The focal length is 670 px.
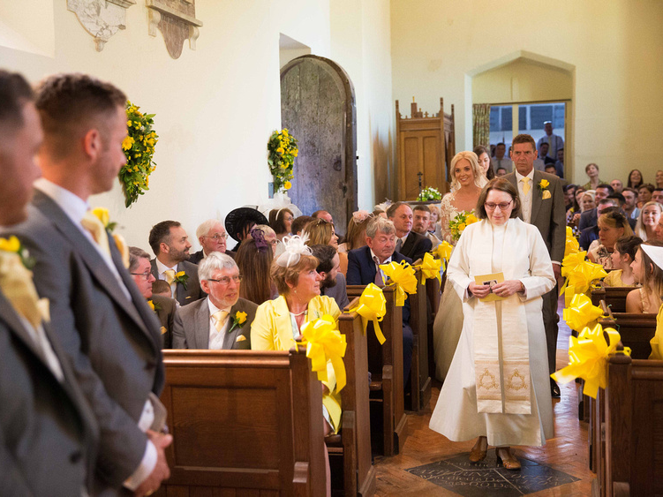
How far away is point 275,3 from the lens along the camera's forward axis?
846 cm

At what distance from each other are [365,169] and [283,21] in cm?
385

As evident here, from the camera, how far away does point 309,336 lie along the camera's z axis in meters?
2.65

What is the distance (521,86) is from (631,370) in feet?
44.5

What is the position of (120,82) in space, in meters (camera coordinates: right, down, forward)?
(-1.60, -1.26, 5.11)

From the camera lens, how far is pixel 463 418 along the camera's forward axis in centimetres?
396

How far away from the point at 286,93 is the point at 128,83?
4551 mm

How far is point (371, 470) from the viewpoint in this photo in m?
3.75

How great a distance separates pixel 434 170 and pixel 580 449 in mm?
9235

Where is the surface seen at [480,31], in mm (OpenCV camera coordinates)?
(3076, -4477, 13853)

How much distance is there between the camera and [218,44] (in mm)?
6744

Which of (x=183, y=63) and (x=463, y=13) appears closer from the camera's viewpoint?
(x=183, y=63)

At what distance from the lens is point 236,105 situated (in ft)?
23.3

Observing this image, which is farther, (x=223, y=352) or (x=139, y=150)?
(x=139, y=150)

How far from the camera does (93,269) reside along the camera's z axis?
4.69 feet

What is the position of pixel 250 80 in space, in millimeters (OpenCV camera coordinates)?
(-897, -1854, 7438)

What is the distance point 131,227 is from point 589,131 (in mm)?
11177

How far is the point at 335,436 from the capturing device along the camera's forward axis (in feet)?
11.1

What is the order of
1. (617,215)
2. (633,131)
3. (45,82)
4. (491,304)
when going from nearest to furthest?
(45,82) < (491,304) < (617,215) < (633,131)

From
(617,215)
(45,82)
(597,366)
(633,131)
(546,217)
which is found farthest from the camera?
(633,131)

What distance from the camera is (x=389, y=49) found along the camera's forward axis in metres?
14.3

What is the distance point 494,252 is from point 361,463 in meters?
1.40

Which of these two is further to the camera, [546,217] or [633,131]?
[633,131]
